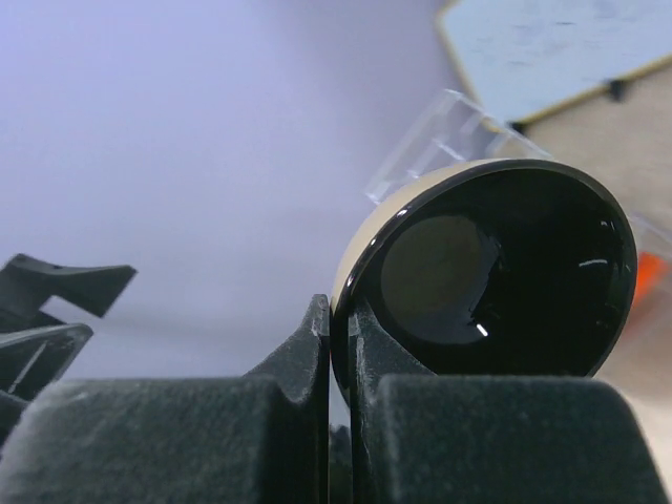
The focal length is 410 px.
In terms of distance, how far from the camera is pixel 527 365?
17.3cm

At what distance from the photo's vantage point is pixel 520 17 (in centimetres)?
56.5

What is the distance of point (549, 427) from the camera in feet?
0.105

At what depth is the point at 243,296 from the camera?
2.458 feet

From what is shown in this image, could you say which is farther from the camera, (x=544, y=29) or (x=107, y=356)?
(x=107, y=356)

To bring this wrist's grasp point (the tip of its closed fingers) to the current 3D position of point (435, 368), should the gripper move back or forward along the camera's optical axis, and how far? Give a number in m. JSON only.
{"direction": "forward", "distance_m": 0.031}

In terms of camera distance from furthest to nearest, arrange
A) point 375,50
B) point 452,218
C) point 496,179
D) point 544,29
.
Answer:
point 375,50
point 544,29
point 452,218
point 496,179

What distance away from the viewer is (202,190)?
0.663m

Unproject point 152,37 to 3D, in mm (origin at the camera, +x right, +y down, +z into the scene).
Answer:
(-266, -308, 570)

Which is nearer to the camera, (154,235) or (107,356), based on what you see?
(154,235)

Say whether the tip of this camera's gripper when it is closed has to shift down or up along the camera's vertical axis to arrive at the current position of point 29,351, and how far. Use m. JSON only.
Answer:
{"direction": "down", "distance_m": 0.058}

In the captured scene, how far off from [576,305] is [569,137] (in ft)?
1.695

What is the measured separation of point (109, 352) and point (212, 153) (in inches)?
16.01

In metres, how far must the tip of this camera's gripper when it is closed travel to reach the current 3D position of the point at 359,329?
0.045

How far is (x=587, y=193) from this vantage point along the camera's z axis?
0.144 metres

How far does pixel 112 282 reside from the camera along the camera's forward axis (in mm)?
415

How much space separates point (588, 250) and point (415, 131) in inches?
22.84

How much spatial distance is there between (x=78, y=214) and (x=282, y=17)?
0.433 metres

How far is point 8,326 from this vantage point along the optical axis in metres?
0.364

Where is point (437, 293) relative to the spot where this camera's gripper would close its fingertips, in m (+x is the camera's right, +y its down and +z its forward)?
(0.045, 0.001, 0.041)

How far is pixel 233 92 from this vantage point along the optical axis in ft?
2.030

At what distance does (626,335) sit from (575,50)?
0.381 meters

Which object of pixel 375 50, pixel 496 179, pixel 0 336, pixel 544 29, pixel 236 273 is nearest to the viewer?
pixel 496 179

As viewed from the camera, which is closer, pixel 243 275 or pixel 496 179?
pixel 496 179

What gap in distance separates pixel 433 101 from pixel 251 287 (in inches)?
17.73

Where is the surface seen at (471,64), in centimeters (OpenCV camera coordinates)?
(20.5, -30.7, 65.1)

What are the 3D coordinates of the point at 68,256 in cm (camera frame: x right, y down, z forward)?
(-44.2, -0.1, 65.7)
